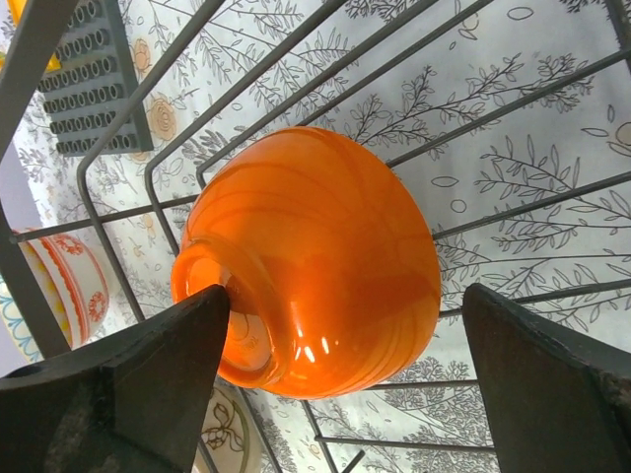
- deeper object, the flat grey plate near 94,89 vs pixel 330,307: the flat grey plate near 94,89
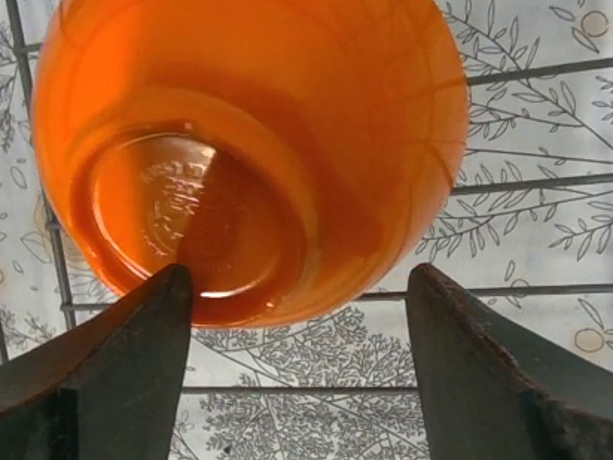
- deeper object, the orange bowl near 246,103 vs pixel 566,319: pixel 566,319
